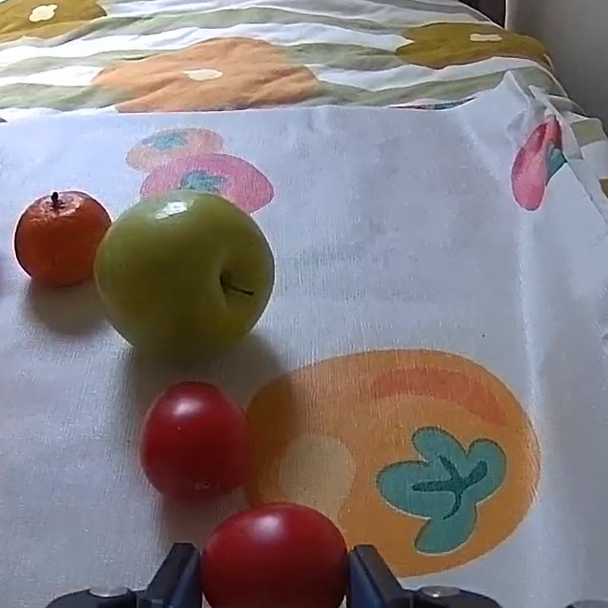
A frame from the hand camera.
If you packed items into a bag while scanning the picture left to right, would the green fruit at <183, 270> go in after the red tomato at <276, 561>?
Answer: No
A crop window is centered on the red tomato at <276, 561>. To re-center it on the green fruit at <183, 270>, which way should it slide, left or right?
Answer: Left
